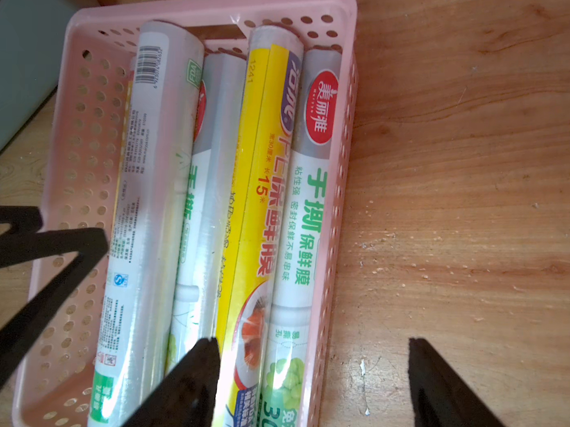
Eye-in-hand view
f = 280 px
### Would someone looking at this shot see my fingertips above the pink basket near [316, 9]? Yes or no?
No.

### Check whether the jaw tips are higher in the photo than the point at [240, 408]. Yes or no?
Yes.

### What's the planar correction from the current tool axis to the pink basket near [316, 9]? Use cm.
The alignment correction needed for the pink basket near [316, 9] in the tool frame is 0.3 cm to the left and 11.2 cm up.

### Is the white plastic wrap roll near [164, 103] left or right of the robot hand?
Should be left.

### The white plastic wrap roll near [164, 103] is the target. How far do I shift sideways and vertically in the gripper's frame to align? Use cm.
Move 12.1 cm to the left and 5.5 cm up.

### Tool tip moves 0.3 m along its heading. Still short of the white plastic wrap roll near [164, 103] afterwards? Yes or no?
no

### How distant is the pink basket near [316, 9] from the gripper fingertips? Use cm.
I estimate 18.9 cm.

